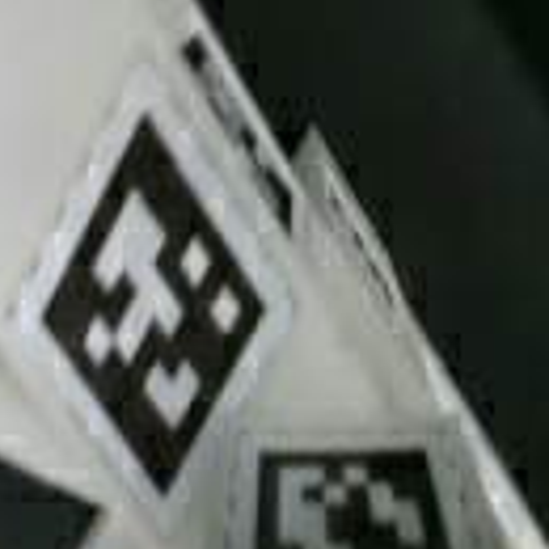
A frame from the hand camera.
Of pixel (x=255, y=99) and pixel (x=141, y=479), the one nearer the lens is pixel (x=141, y=479).
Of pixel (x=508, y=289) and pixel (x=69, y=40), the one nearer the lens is pixel (x=69, y=40).
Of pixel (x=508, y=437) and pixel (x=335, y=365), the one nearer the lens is pixel (x=335, y=365).
